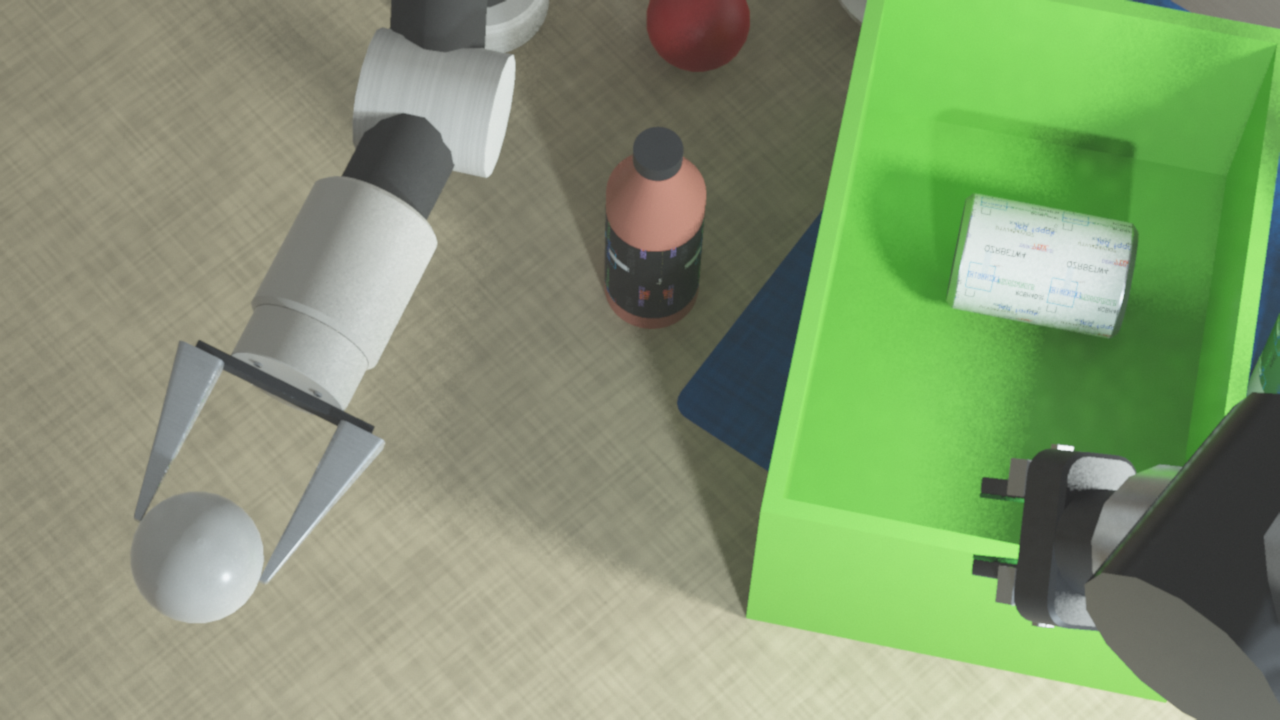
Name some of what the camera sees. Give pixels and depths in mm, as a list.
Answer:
- ball (196, 557): 1573 mm

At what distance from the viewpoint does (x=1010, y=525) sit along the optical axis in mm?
1979

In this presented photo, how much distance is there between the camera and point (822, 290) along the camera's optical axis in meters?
1.859

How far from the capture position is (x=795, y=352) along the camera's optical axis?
1.842 m

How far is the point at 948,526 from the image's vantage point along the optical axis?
197.7 cm

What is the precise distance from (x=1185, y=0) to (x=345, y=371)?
1420 mm

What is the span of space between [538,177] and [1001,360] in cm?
32.5

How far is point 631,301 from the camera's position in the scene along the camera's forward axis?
2008 mm

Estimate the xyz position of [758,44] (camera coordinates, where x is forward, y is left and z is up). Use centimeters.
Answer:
(212.9, -7.9, 21.1)

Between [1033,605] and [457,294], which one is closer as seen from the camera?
[1033,605]

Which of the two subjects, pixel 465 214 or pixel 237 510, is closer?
pixel 237 510

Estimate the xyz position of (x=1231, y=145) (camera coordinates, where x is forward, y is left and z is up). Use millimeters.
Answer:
(2053, -382, 138)

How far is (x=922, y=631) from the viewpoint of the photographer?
6.270 feet

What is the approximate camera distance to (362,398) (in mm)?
2011

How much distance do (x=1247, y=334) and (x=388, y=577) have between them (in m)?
0.540

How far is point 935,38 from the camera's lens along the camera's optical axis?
2.012 meters

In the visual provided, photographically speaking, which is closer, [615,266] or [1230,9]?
[615,266]

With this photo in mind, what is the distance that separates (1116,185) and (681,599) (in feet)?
1.339
